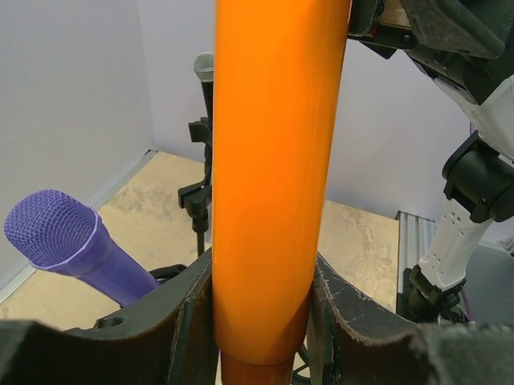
After going 10 cm forward, am I still short of the purple microphone at (55, 230)? (Y/N)
Answer: N.
Would you say the purple microphone at (55, 230) is left or right of the gripper? Reply in plain English.
Answer: Aligning the TCP with the purple microphone at (55, 230) requires a shift to the left.
What is the current distance between the fingertips and the orange microphone at (280, 36)? Reply in plain English.
Answer: The orange microphone at (280, 36) lies roughly 9 cm from the fingertips.
